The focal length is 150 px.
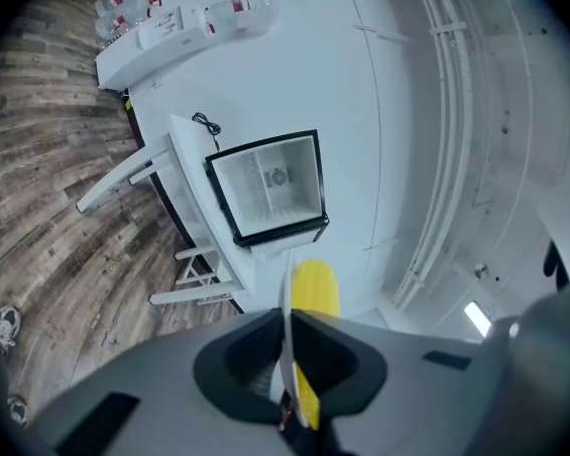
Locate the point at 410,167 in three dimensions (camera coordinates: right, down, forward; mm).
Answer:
(1418, -704, 1382)

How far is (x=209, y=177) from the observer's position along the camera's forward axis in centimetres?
59.6

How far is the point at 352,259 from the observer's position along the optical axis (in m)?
1.961

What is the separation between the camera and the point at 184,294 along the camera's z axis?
78.1cm

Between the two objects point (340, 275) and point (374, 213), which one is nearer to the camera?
point (374, 213)

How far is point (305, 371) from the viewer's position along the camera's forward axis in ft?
0.270

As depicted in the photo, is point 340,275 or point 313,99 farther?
point 340,275

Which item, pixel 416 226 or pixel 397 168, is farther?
pixel 416 226

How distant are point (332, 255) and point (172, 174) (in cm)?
189.3

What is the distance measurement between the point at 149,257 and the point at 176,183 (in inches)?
25.15

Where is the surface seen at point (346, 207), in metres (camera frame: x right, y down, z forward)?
(0.645, -0.221, 1.524)

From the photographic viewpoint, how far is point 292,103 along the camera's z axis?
986mm

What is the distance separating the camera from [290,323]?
3.90 inches

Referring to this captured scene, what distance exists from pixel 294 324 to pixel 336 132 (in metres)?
1.435

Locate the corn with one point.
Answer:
(315, 283)

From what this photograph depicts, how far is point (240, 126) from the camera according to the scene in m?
1.017

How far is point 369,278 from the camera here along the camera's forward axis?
91.12 inches

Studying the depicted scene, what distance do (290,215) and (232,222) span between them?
294 millimetres

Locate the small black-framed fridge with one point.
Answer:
(269, 184)
